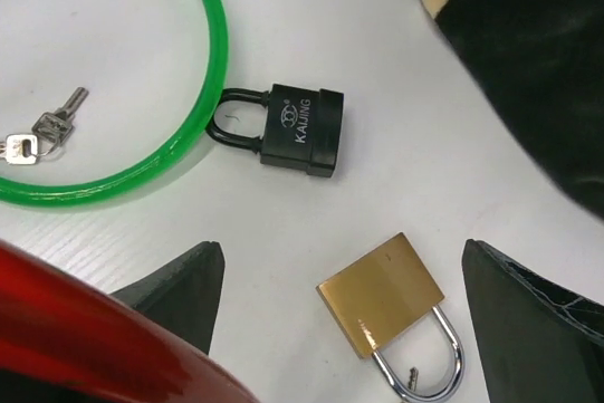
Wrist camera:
Q: lateral offset of the key @ 53,127 from the end effector's fingertips. [centimeters] Leave out the unit. Count right as positive.
Answer: -17
Fingertips to the black padlock @ 299,141, what's the distance? [centimeters] Leave out the unit.
Answer: 16
side-to-side offset of the brass padlock @ 381,294 from fingertips
[centimeters] Leave out the unit. Positive means right.
Answer: 2
How far must the end effector move forward until its tips are level with the brass padlock @ 381,294? [centimeters] Leave out the unit.
Answer: 6
Determine if the end effector, advanced 20 cm along its pointing direction, would still be short of the key @ 53,127.
Answer: No.
